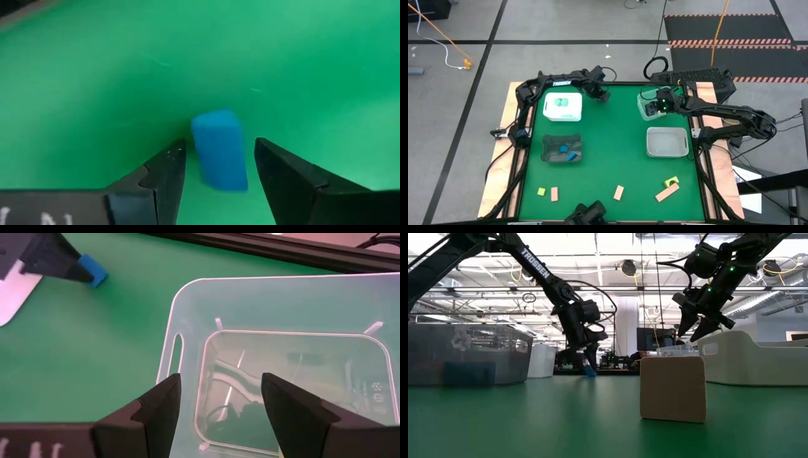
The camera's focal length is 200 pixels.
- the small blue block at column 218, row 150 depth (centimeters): 10
